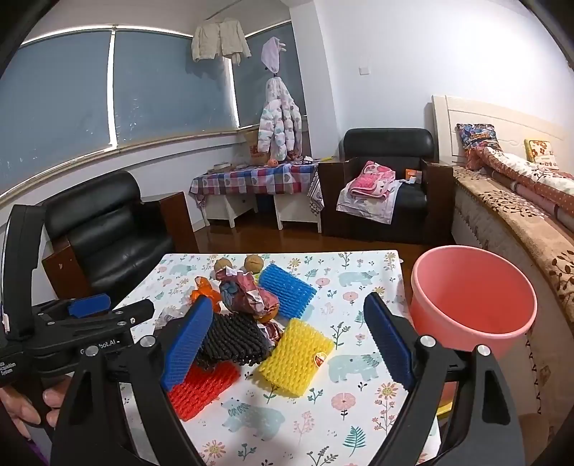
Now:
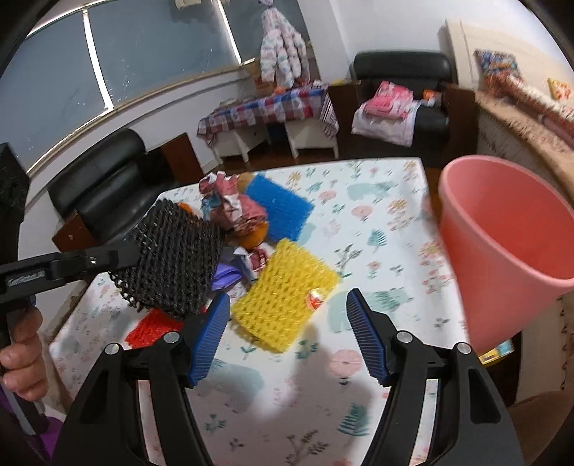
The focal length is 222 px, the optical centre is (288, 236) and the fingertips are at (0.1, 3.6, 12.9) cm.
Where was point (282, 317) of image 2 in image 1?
[297, 372]
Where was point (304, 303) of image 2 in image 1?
[312, 362]
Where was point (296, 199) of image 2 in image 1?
[298, 284]
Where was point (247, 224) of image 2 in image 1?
[268, 311]
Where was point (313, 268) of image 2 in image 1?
[316, 338]
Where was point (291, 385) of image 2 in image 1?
[306, 418]
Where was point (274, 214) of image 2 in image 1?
[283, 297]
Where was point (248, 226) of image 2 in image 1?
[268, 312]
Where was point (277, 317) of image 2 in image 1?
[294, 372]
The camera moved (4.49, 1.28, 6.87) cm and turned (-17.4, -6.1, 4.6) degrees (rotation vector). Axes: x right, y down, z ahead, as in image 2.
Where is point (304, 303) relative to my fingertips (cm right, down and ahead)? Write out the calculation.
Match in image 1: (312, 362)
Lens distortion: too large to triangulate
Estimated depth ≈ 16.0 cm
Right of the camera ≈ 1.2 cm
Down from the camera ≈ 5.0 cm
From the fingertips = (right, down, depth) - fingertips = (1.2, 5.0, 16.0) - (0.1, 3.6, 12.9) = (1.1, 1.4, 3.1) cm
Between the fingers? no
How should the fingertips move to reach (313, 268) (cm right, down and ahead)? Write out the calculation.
Match in image 1: (316, 338)
Lens distortion: too large to triangulate
Estimated depth ≈ 17.2 cm
Right of the camera = (x - centre x) × depth / focal length = (313 - 288) × 17.2 / 222 = 1.9 cm
Down from the camera = (y - centre y) × depth / focal length = (268 - 236) × 17.2 / 222 = 2.5 cm
From the fingertips = (right, down, depth) - fingertips = (1.9, 2.5, 17.2) - (0.1, 3.6, 12.9) = (1.8, -1.1, 4.3) cm
Between the fingers? no
